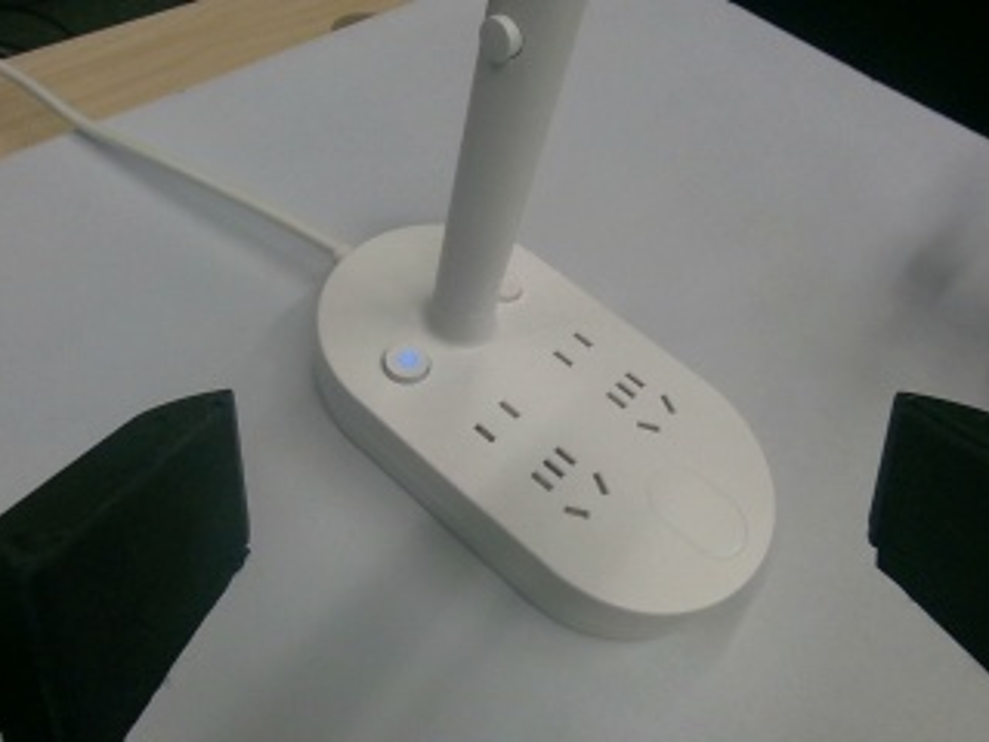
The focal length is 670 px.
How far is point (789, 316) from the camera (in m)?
0.33
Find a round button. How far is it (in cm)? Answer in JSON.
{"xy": [406, 363], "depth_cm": 22.4}
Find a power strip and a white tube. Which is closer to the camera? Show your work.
Power strip: pixel (573, 452), depth ≈ 21.9 cm
White tube: pixel (514, 51), depth ≈ 14.9 cm
Depths: 14.9 < 21.9
Closer: white tube
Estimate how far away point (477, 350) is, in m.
0.23
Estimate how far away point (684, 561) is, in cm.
20.5
